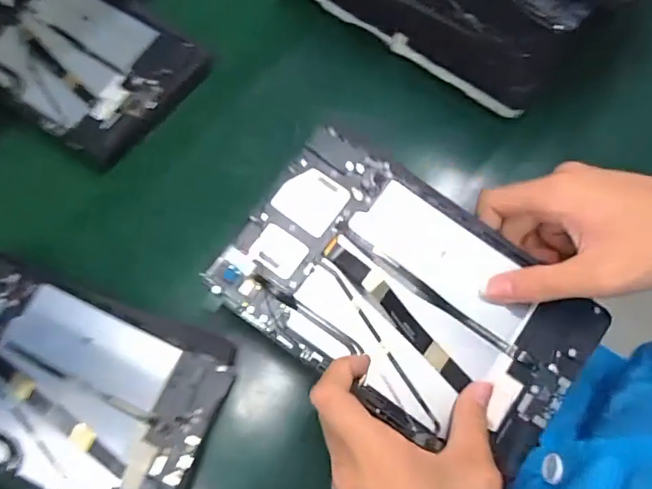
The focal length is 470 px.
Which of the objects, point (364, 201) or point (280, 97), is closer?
point (364, 201)

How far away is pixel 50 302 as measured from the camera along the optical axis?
13.83 inches

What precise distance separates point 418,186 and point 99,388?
0.28 meters

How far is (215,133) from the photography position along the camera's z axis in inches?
18.00

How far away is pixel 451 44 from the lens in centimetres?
44.1

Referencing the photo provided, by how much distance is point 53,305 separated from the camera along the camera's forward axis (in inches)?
13.81

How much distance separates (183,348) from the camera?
34.7 centimetres

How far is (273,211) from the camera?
0.33 meters

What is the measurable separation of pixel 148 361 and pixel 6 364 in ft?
0.37

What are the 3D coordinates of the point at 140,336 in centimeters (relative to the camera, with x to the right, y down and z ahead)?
(-14.6, 7.3, 34.7)

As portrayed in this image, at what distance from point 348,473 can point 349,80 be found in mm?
362

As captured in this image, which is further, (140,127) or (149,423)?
(140,127)

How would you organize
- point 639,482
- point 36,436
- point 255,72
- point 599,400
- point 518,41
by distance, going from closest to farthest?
point 639,482, point 36,436, point 599,400, point 518,41, point 255,72

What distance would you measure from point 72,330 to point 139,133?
0.19 meters

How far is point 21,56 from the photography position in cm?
44.4

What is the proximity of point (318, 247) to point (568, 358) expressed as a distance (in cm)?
18.3

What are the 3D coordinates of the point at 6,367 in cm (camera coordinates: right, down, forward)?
(-25.1, 9.6, 33.2)

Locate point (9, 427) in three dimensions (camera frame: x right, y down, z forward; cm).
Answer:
(-24.1, 13.8, 31.7)

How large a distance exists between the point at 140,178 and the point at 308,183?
0.18 m

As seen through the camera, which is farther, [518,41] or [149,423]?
[518,41]

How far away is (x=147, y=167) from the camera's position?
430 millimetres

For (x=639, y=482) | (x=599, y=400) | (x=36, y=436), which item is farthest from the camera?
(x=599, y=400)

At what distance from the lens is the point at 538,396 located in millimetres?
313
